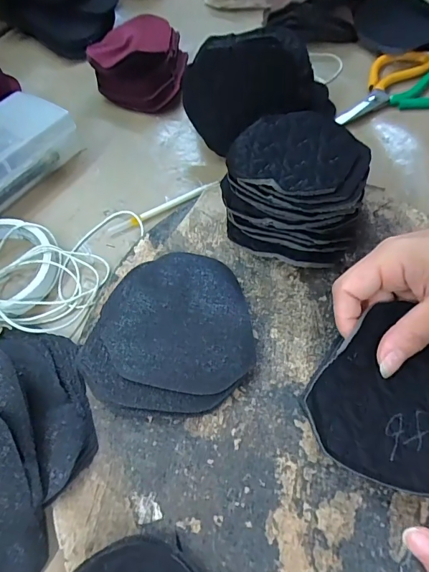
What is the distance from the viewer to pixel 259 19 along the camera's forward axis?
52.4 cm

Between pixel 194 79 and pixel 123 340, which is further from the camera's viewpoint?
pixel 194 79

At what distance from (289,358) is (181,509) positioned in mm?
111

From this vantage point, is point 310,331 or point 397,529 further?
point 310,331

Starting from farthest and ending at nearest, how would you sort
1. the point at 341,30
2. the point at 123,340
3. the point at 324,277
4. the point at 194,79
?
the point at 341,30 → the point at 194,79 → the point at 324,277 → the point at 123,340

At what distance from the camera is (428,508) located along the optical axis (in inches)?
8.60

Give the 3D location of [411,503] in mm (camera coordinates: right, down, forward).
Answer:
(107, 119, 219)

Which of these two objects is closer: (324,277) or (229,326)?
(229,326)

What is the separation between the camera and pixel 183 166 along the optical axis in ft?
1.292

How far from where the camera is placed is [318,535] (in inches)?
8.35

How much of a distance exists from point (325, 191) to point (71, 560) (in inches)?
10.22

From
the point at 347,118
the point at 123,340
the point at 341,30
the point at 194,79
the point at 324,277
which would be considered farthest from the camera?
the point at 341,30

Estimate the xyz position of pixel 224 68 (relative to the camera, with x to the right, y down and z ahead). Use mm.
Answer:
(9, -192, 355)

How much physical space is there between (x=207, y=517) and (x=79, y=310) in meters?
0.168

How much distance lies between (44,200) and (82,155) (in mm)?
62

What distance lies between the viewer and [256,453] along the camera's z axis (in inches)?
9.26

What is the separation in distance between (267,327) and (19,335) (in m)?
0.172

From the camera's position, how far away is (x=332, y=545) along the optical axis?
0.209 meters

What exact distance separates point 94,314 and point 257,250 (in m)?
0.128

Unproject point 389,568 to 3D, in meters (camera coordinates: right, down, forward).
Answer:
(0.089, 0.143, 0.204)

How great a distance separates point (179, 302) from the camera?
274mm

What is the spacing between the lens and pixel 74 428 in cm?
23.3

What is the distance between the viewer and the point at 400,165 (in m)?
0.385
